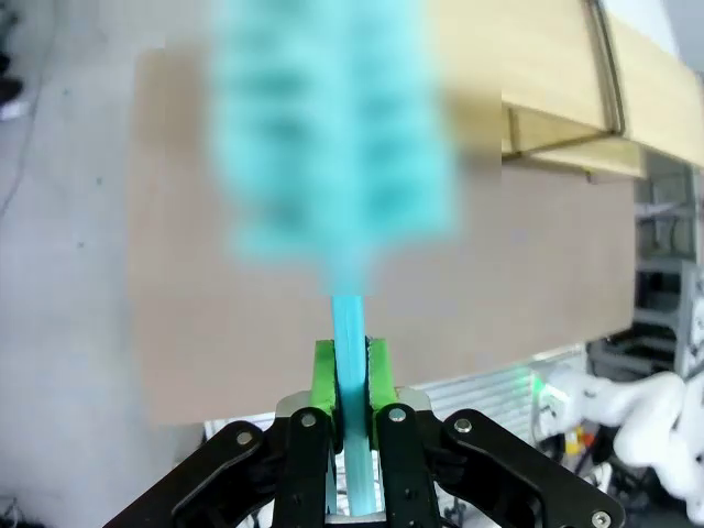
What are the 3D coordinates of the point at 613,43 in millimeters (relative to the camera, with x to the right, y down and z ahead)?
(404, -378, 465)

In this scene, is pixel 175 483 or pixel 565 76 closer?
pixel 175 483

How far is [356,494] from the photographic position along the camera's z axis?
0.415 ft

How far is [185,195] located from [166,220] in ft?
0.16

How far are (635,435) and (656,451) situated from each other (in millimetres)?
73

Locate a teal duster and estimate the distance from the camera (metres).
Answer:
[331, 122], 0.094 metres

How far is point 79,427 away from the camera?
40.01 inches

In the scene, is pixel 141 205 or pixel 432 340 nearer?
pixel 141 205

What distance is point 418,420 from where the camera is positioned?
0.11 meters

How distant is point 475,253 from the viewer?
29.39 inches

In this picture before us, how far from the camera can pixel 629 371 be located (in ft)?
6.77

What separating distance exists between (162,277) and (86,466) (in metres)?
1.01

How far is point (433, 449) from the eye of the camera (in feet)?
0.33

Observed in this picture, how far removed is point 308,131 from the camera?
9.5 cm

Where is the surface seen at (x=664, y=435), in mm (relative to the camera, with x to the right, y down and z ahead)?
(722, 368, 697)

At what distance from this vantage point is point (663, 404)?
2.424 feet

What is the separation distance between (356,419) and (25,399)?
55.60 inches
